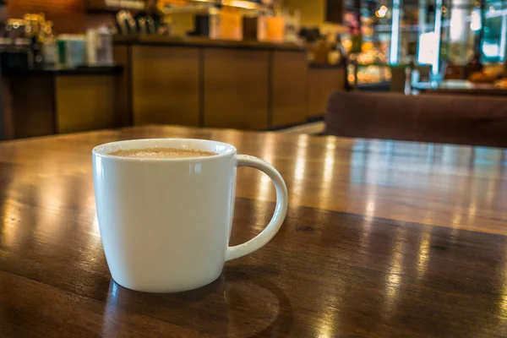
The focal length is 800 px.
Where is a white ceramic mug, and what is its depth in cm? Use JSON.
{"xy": [173, 213], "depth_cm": 49.3}
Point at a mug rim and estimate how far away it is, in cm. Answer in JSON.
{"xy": [103, 155], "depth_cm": 49.6}
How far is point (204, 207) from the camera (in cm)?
49.6
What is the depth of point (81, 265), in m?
0.516
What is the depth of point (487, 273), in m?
0.513
